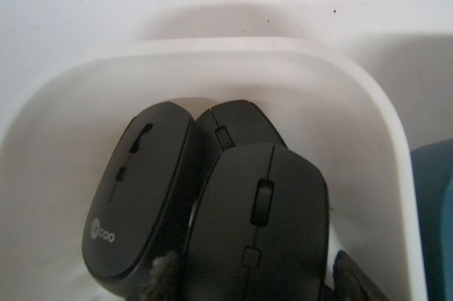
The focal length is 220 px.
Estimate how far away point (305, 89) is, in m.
0.105
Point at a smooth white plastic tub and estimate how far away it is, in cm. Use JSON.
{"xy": [34, 292], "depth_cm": 9.4}
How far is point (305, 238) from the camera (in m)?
0.084
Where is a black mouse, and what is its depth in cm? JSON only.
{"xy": [257, 246], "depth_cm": 8.3}
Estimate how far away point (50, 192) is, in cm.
10.2
